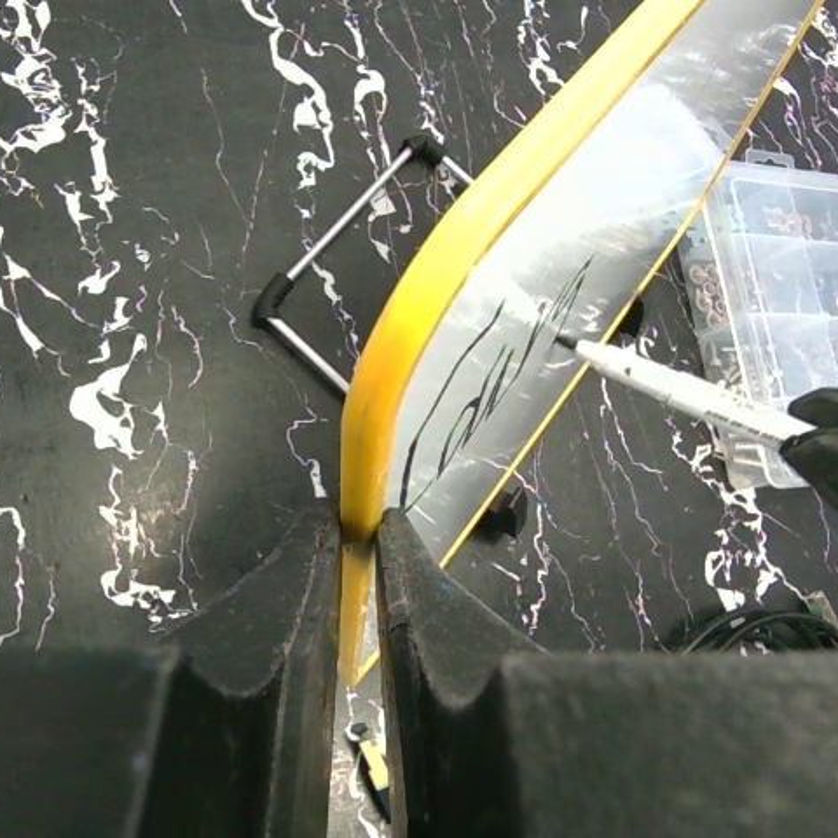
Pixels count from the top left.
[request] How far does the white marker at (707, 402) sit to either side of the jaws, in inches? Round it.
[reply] My estimate is 4in to the right.
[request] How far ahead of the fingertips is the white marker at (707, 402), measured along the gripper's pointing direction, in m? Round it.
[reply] Close to 0.06m.
